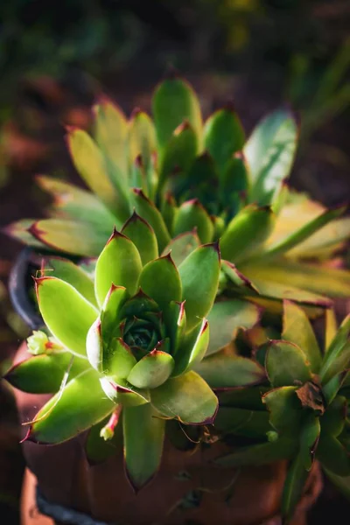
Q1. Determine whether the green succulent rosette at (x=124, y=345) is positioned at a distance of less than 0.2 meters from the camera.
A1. No

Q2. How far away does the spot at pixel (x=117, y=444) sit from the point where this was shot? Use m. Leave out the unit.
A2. 0.37

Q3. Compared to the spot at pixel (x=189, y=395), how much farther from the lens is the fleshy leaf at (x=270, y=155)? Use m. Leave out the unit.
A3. 0.09

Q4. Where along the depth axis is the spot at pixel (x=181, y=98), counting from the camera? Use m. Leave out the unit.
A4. 0.44

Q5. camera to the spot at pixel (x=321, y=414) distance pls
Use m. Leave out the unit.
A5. 0.35

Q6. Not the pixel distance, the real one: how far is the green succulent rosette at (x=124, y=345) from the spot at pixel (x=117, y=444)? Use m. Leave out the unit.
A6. 0.05

